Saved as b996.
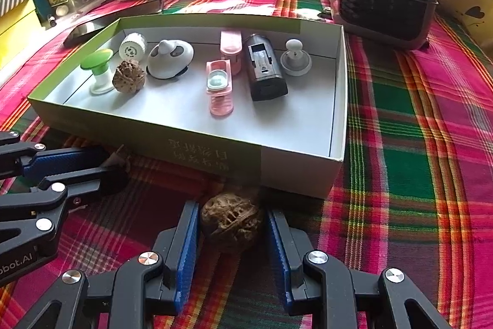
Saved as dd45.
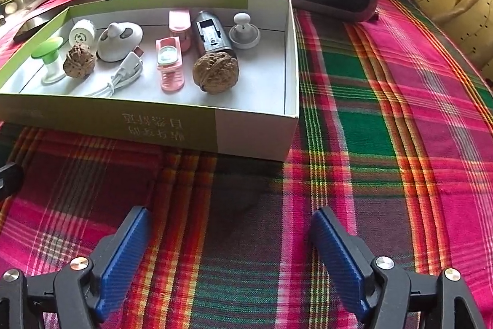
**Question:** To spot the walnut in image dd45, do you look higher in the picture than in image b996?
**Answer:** yes

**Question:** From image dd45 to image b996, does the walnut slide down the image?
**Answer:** yes

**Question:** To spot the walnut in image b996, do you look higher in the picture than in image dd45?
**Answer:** no

